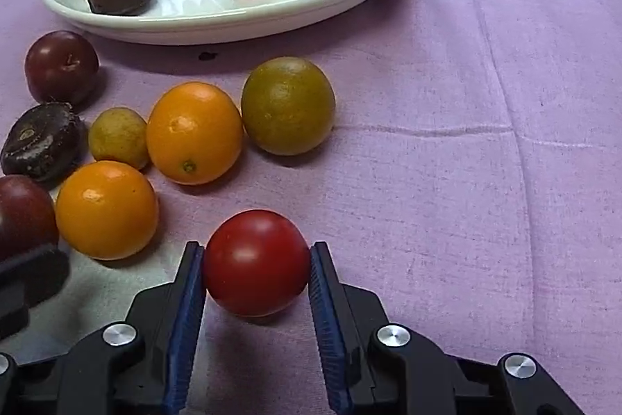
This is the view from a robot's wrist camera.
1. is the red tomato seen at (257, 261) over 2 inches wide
no
